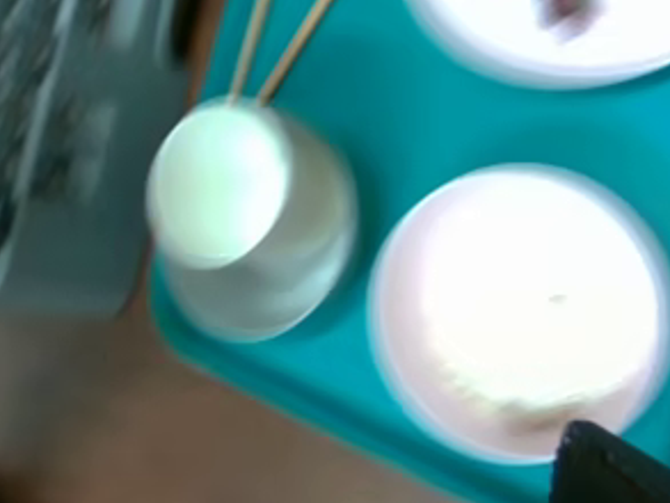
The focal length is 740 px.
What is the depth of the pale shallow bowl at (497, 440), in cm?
31.1
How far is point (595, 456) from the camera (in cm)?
8.3
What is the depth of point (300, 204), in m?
0.35
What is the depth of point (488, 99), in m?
0.37
